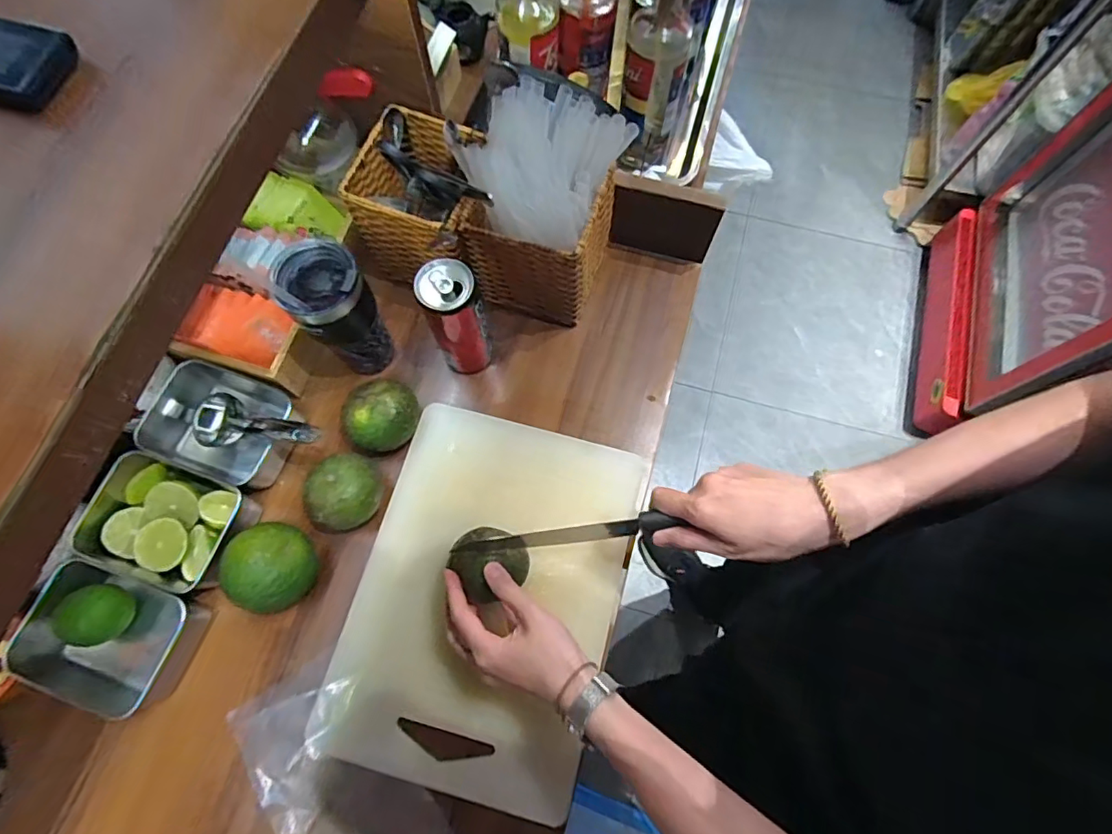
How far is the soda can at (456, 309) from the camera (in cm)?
56.7
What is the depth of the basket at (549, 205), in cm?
56.9
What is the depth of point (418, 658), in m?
0.537
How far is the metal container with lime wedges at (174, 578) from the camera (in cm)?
54.5
